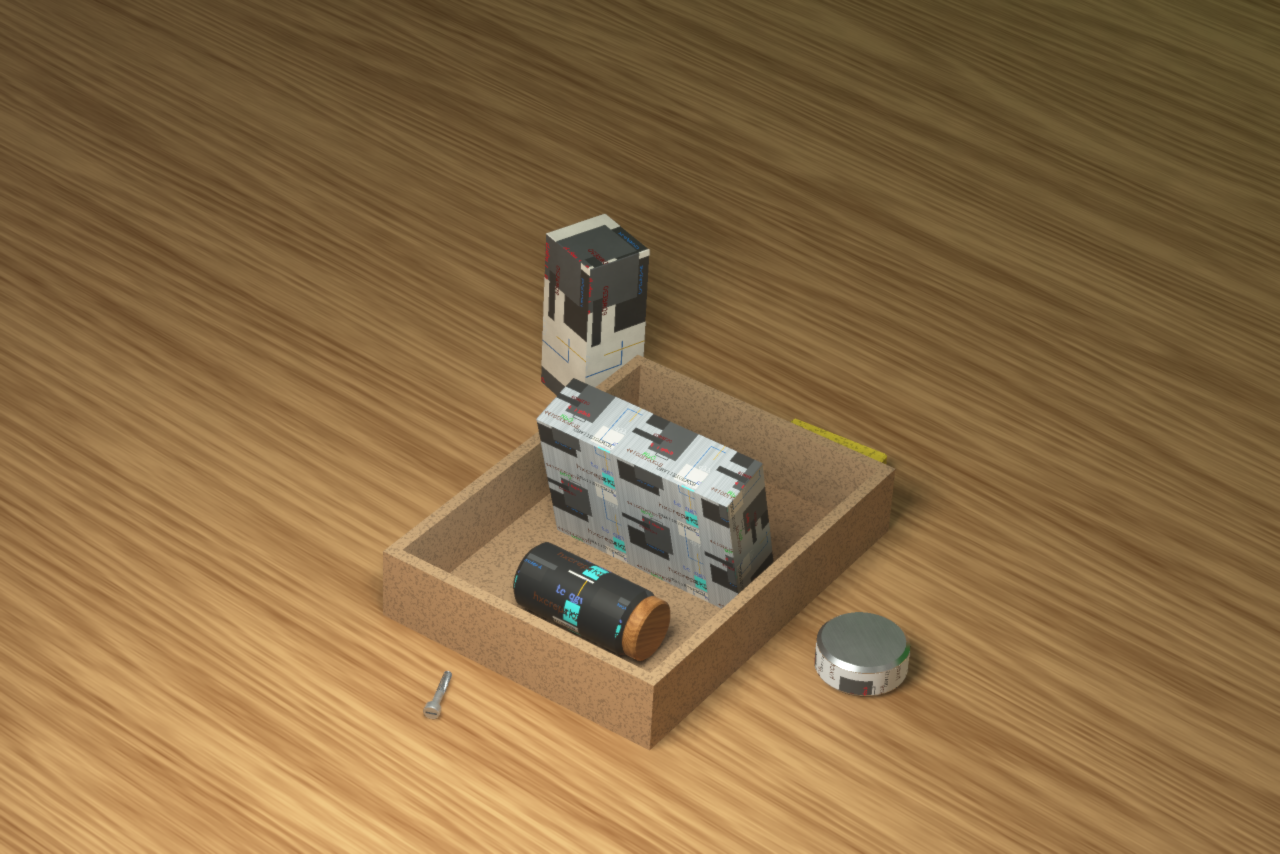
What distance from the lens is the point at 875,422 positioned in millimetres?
3252

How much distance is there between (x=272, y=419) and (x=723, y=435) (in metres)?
0.450

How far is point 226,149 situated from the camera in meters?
3.615

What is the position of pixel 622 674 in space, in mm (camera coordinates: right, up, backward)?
(-15, -216, -2812)

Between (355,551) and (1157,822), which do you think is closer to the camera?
(1157,822)

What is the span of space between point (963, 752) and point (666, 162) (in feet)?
3.308

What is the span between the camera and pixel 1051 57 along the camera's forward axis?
387.0cm

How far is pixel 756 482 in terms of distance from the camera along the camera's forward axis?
2904 mm

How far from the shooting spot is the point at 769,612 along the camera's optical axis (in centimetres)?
294.4

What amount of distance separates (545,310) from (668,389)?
0.504 feet

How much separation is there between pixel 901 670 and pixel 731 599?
0.576 ft

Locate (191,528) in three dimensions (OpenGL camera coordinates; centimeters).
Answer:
(-42.5, -9.6, -306.3)

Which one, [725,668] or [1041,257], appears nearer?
[725,668]

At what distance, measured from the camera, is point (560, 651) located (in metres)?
2.847

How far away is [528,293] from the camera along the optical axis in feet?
11.190

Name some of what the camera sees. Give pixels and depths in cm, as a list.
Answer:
- can (862,654): 290.4 cm
- bolt (434,705): 285.2 cm

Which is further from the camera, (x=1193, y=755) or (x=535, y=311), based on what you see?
(x=535, y=311)

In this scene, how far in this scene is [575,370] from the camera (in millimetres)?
3213
